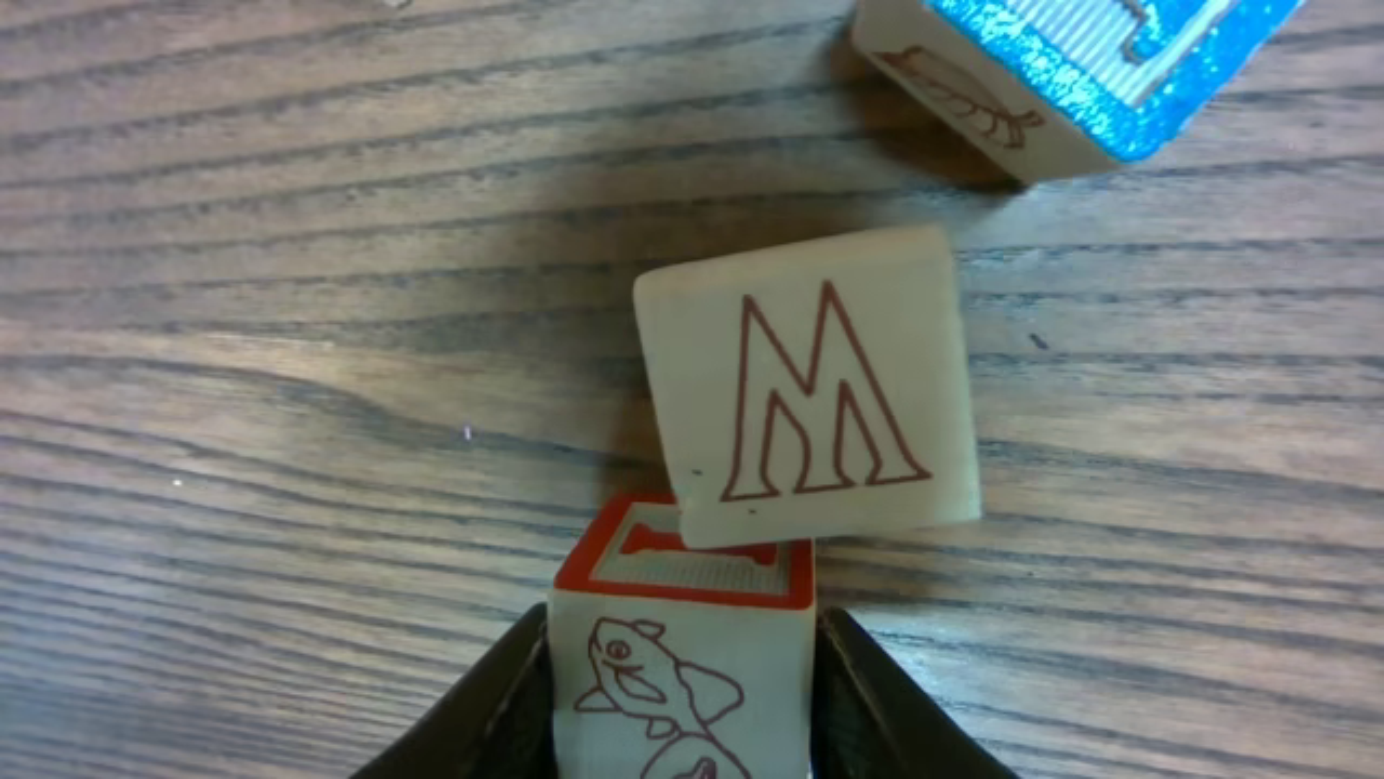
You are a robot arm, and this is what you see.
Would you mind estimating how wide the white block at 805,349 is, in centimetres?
about 3.0 cm
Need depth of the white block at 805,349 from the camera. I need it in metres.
about 0.067 m
